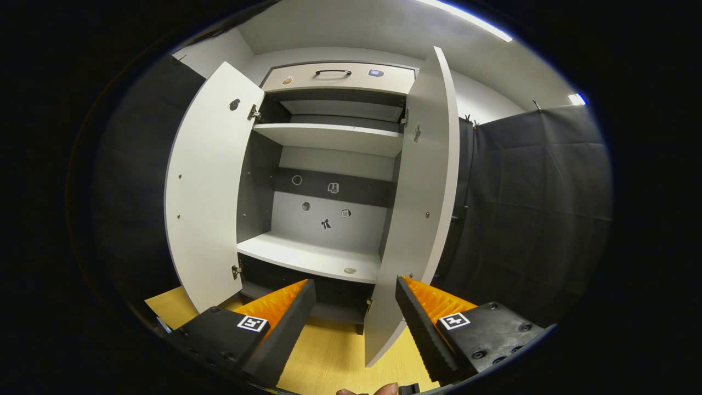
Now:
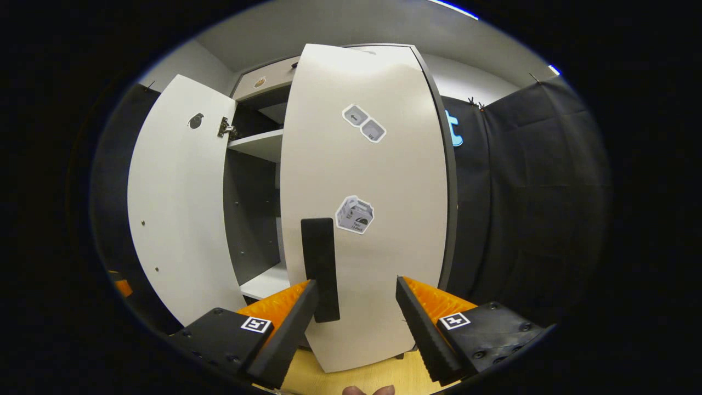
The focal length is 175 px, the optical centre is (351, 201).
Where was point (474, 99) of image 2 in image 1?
[470, 116]
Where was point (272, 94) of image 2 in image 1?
[296, 92]
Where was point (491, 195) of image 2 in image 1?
[464, 204]
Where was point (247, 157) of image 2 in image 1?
[263, 138]
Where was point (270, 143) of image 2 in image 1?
[286, 131]
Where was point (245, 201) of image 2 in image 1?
[256, 174]
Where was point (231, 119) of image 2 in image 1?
[259, 107]
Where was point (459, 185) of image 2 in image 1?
hidden
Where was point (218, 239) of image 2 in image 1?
[231, 200]
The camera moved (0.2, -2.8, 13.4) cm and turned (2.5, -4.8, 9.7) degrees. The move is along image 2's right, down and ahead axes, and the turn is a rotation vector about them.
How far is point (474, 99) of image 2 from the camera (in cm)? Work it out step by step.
Match in image 1: (470, 116)
Lens distortion: too large to triangulate
Depth by eye ≈ 86.2 cm
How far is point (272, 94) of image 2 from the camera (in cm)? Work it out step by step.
Match in image 1: (296, 92)
Lens distortion: too large to triangulate
Depth by eye ≈ 34.0 cm
